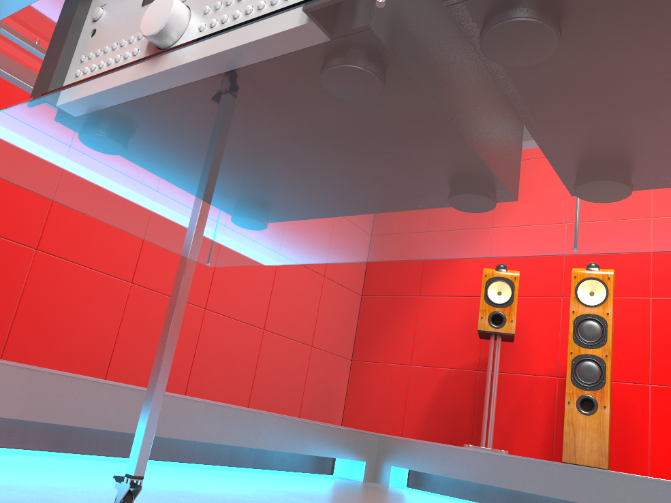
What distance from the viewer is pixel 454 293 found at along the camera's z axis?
13.8 feet

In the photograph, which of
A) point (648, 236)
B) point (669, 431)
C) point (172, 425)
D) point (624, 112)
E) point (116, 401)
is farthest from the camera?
point (669, 431)

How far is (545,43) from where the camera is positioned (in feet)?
1.33

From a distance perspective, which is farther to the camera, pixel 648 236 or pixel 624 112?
pixel 648 236

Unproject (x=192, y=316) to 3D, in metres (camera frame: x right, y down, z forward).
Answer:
(-0.78, 0.36, 3.29)

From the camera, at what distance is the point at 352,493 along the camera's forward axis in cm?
240

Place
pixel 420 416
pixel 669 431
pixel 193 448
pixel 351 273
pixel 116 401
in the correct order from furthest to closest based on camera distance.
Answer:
pixel 351 273, pixel 420 416, pixel 669 431, pixel 193 448, pixel 116 401

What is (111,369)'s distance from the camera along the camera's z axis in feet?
9.46

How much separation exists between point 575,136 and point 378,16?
0.21 metres

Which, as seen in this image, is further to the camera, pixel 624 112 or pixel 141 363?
pixel 141 363

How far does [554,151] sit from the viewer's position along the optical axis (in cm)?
54

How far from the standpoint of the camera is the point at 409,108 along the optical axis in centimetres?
51

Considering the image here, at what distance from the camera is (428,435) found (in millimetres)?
3966

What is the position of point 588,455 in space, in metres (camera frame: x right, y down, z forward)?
(1.21, 0.98, 2.90)

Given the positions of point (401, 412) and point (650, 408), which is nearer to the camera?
point (650, 408)

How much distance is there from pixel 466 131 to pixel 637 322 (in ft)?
11.2

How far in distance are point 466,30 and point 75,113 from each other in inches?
16.6

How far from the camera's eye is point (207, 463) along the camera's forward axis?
2.56 m

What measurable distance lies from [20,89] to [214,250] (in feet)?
6.61

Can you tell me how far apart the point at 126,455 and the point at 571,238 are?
2.00 m

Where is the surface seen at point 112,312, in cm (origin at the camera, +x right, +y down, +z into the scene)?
(-107, 29, 290)

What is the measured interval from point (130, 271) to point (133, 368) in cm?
48

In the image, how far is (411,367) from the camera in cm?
420
